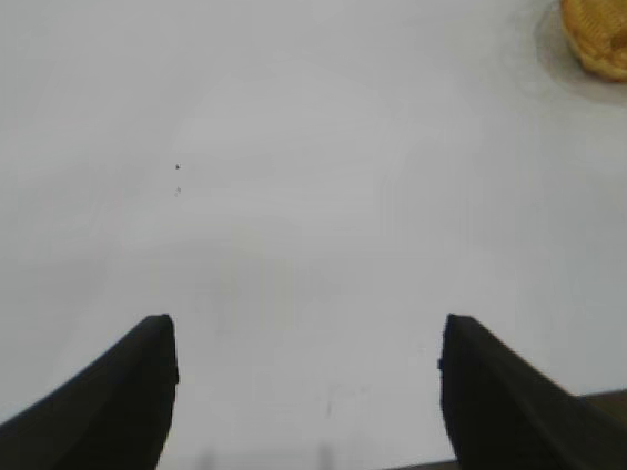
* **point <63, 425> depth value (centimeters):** 7.9
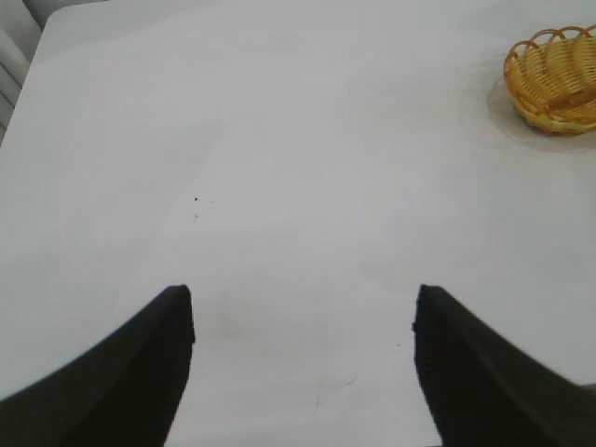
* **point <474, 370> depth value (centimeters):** 8.7
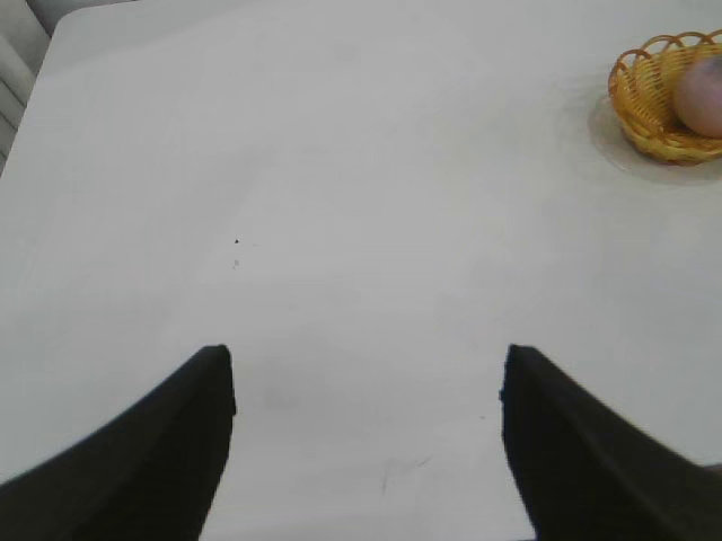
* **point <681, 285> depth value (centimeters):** 42.5
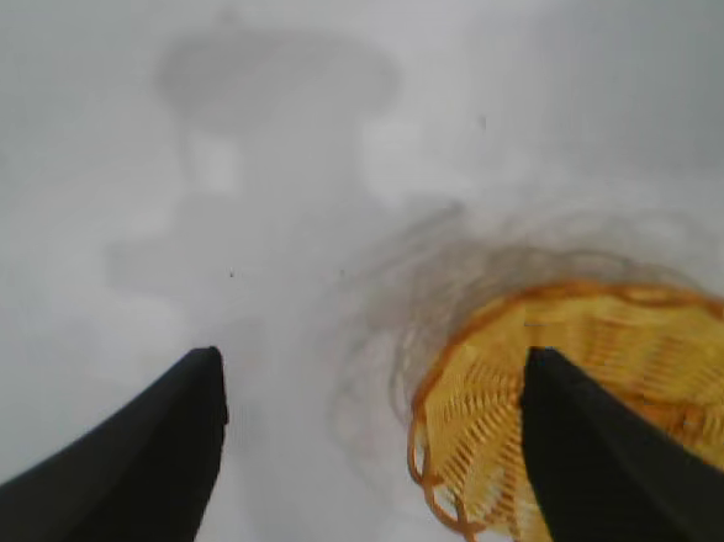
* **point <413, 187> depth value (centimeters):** 28.9
